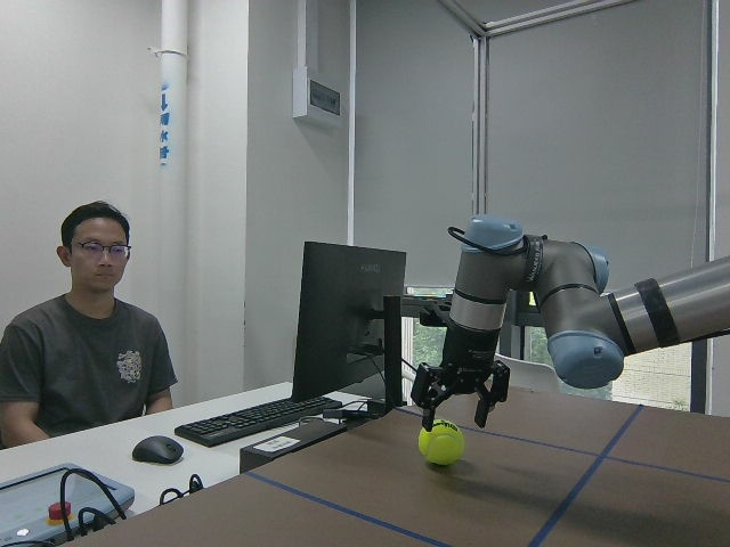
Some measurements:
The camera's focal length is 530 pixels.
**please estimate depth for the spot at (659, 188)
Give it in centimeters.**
Depth: 212.1 centimeters.

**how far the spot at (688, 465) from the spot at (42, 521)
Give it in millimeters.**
Just about 962 millimeters.

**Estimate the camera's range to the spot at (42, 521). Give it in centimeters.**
The spot at (42, 521) sits about 74.7 centimeters away.

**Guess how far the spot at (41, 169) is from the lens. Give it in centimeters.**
The camera is 212.0 centimeters from the spot at (41, 169).

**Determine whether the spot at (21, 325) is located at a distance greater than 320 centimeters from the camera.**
no

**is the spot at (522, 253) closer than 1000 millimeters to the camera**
yes

